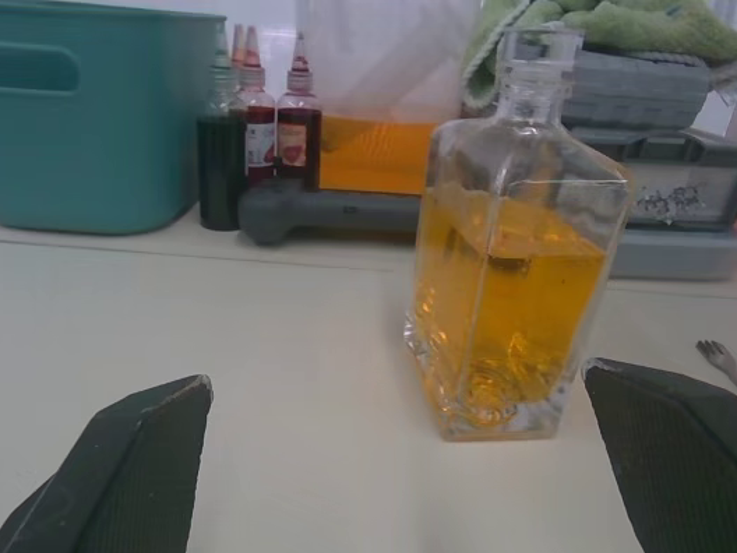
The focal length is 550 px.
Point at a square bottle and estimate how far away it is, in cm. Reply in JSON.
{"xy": [518, 238], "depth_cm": 19.6}
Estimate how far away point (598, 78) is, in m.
0.398
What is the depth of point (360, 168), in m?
0.499
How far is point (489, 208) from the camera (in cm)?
19.5
